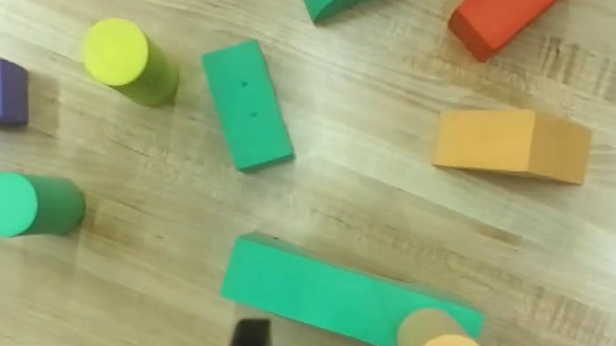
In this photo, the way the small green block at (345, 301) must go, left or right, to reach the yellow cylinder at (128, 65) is left.
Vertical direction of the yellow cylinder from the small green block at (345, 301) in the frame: up
